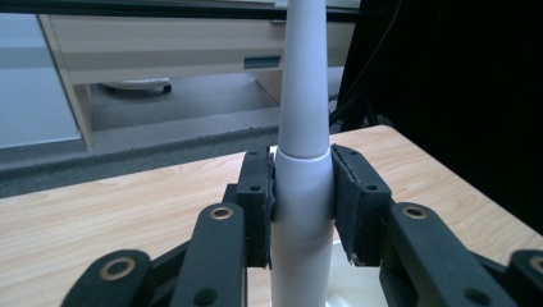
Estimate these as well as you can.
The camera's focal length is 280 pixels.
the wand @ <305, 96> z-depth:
8 centimeters.
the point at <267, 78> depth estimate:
210 centimeters.
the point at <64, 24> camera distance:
105 centimeters.
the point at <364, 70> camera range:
140 centimeters.
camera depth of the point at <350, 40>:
155 centimeters.
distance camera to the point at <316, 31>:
8 centimeters.
